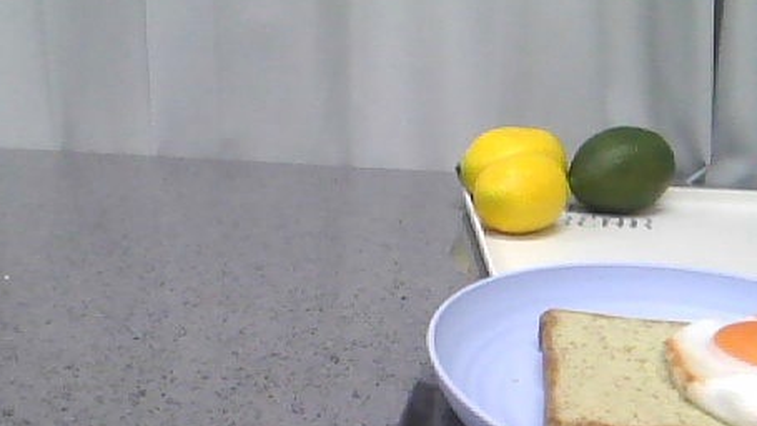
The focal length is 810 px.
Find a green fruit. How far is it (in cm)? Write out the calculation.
Location: (623, 167)
Opposite edges: (621, 127), (621, 213)
Size in pixels = 213 - 127 = 86 px
Actual size ≈ 6.6 cm
Depth = focal length * actual size / size in pixels = 810 * 6.6 / 86 = 62.2 cm
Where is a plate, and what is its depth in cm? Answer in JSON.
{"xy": [483, 330], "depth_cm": 37.8}
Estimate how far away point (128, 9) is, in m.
0.71
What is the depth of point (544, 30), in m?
0.74
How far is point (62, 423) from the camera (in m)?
0.32
